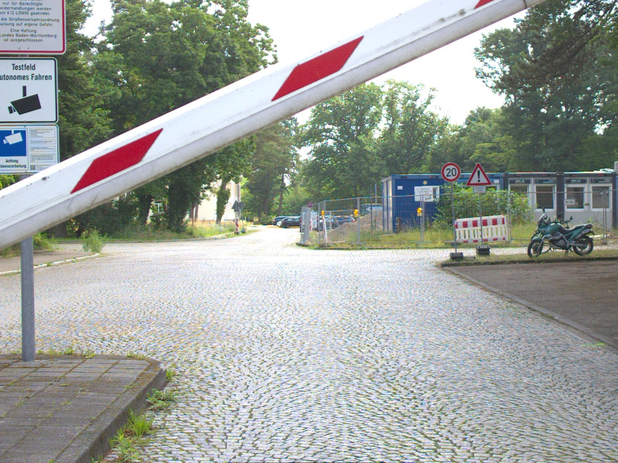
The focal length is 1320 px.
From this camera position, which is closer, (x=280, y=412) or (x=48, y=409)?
(x=48, y=409)

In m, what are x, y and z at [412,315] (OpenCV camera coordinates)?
(1.60, 1.29, 20.48)

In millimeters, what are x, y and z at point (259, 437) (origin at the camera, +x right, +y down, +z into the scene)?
(-347, 1430, 9258)

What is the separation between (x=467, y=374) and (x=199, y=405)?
11.8 feet

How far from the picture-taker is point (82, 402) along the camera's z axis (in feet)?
31.4

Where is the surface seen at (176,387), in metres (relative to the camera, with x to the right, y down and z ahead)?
(-1.14, 1.34, 11.42)

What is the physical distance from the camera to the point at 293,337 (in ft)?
53.7

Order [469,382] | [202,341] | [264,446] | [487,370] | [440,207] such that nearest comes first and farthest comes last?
[264,446], [469,382], [487,370], [202,341], [440,207]

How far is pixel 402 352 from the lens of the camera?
15173 mm

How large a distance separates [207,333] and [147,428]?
7.81 meters

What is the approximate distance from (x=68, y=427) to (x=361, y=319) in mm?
11121

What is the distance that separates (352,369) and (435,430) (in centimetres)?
379

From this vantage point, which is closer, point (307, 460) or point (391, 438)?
point (307, 460)

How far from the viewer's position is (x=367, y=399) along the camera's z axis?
36.8ft

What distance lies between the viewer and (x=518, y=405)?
36.7 feet

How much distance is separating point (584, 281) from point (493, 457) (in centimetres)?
2129

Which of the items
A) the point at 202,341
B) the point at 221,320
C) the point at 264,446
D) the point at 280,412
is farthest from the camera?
the point at 221,320

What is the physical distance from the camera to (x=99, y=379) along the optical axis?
10.8 m

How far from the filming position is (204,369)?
1285 centimetres

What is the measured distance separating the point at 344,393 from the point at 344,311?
935cm

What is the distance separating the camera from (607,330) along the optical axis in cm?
1847

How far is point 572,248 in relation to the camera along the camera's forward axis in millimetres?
40083

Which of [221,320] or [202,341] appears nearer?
[202,341]
